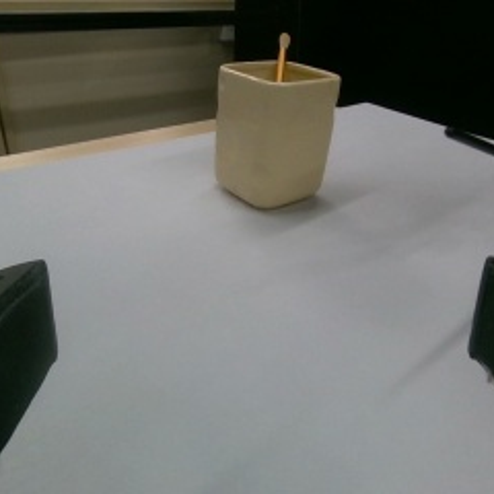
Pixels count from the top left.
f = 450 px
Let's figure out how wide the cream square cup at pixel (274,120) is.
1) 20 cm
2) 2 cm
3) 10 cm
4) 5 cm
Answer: 3)
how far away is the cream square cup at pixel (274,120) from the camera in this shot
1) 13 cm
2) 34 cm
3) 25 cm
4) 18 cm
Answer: 2)
